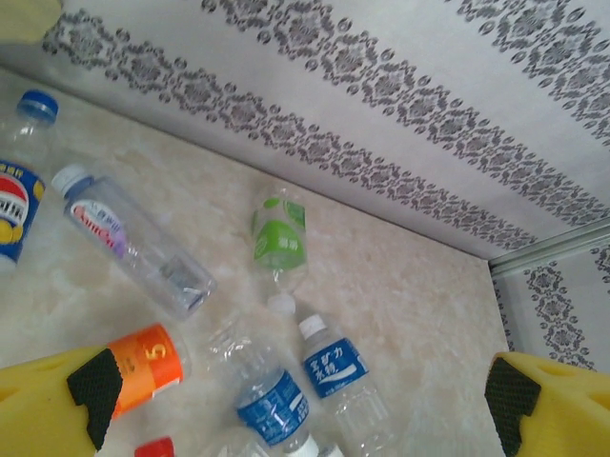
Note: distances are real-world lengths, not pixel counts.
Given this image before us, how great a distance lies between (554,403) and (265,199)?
0.424 metres

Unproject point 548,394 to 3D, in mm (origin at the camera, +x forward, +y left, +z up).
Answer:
(72, -48, -32)

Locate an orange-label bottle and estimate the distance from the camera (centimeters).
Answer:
(144, 362), 30.1 centimeters

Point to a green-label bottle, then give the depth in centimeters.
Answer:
(278, 239), 44.2 centimeters

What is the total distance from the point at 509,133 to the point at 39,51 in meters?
0.573

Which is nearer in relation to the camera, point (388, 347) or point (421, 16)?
point (421, 16)

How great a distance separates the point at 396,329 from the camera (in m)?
0.576

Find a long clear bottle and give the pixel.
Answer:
[134, 248]

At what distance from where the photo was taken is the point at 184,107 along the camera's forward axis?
45.7 centimetres

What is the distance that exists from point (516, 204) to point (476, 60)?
0.351 meters

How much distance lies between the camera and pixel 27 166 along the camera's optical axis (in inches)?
13.53

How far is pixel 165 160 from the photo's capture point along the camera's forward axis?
0.461 metres

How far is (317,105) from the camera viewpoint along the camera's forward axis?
460mm

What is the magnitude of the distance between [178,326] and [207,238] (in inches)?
4.33

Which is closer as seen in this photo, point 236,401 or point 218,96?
point 236,401

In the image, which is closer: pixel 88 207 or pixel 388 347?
pixel 88 207

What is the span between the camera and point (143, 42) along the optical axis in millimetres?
381

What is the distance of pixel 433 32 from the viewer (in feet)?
1.233

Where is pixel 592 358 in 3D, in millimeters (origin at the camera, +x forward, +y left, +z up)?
(684, -542, -234)

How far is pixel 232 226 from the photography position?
0.478 m
